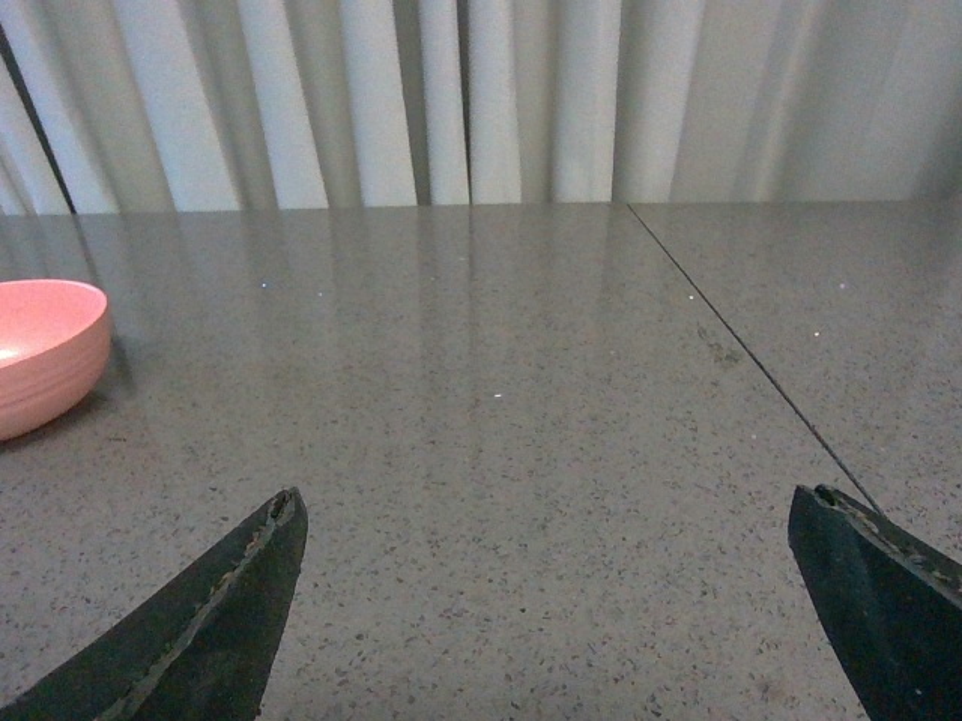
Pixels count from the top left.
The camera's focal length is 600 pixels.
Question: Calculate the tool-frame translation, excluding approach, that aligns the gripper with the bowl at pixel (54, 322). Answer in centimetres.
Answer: 28 to the left, 9 down

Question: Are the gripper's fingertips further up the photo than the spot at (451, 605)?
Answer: yes

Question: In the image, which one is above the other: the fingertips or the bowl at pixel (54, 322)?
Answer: the bowl at pixel (54, 322)

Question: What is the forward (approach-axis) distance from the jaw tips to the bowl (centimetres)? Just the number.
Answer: 26

